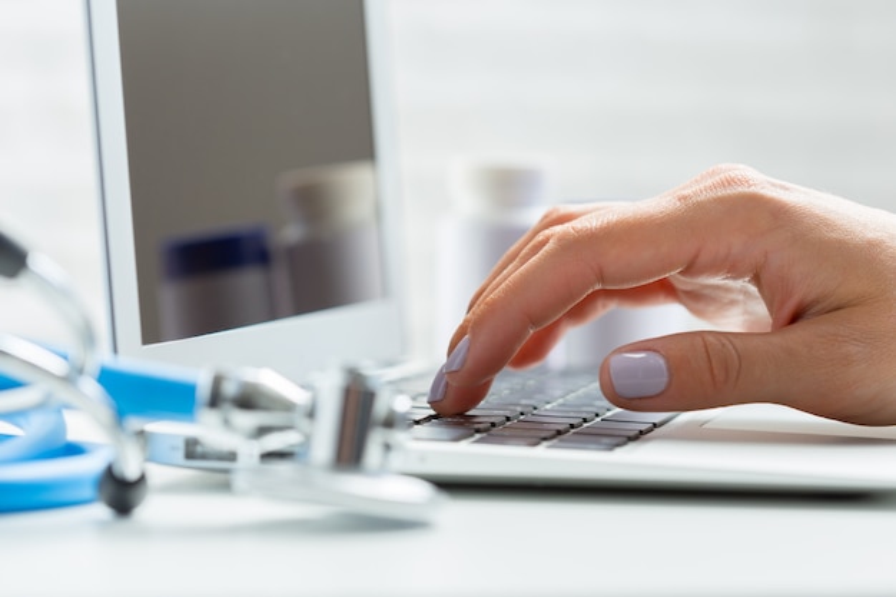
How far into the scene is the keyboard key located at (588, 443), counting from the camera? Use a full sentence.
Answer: Seen from the camera, the keyboard key located at (588, 443) lies at a depth of 19.8in.
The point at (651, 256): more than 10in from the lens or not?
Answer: yes
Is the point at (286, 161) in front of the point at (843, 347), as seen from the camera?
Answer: no
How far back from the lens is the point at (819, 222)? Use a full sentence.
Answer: The camera sees the point at (819, 222) at a depth of 22.0in.
